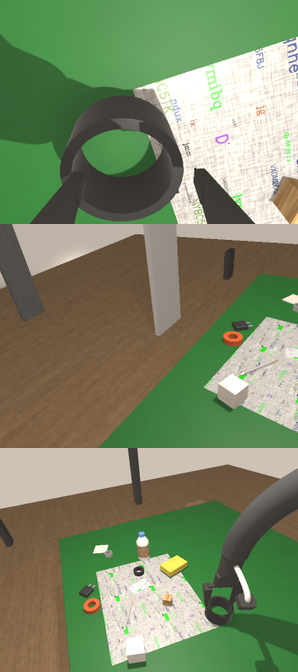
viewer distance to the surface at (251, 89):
22.8 centimetres.
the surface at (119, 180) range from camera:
24.6 centimetres.
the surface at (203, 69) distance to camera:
21.7 centimetres.
